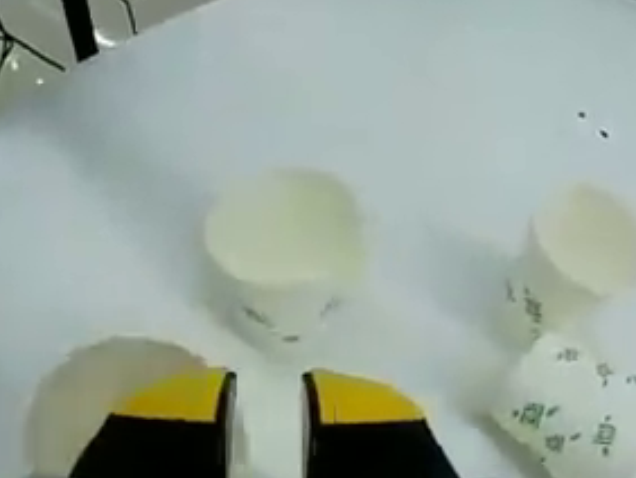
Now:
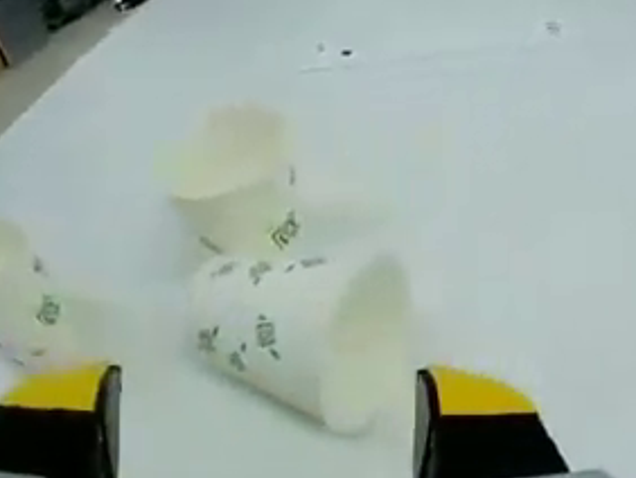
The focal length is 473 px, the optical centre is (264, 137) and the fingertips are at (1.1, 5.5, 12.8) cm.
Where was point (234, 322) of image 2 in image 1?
[575, 412]
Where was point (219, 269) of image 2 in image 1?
[562, 352]
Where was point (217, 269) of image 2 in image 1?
[559, 351]
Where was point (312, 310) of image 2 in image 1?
out of view
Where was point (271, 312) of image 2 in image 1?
[614, 416]
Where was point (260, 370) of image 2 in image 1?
[572, 456]
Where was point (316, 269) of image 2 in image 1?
out of view
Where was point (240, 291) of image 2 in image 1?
[585, 384]
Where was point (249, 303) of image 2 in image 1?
[594, 399]
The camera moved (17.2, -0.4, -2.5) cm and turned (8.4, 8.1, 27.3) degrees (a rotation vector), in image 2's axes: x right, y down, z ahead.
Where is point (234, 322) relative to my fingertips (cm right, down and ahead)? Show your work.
Same point in image 1: (575, 412)
Lens distortion: too large to triangulate
Depth by eye ≈ 17.8 cm
Right of the camera ≈ -1.2 cm
Down from the camera ≈ 7.4 cm
From the fingertips = (right, down, depth) - fingertips = (-1.2, 7.4, 17.8) - (1.1, 5.5, 12.8) = (-2.3, 1.9, 5.0) cm
Between the fingers? no
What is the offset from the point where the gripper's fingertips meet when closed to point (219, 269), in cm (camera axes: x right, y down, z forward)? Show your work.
Same point in image 1: (562, 352)
Lens distortion: too large to triangulate
Depth by eye ≈ 20.5 cm
Right of the camera ≈ -2.0 cm
Down from the camera ≈ 5.9 cm
From the fingertips = (right, down, depth) - fingertips = (-2.0, 5.9, 20.5) - (1.1, 5.5, 12.8) = (-3.1, 0.4, 7.7) cm
Between the fingers? no
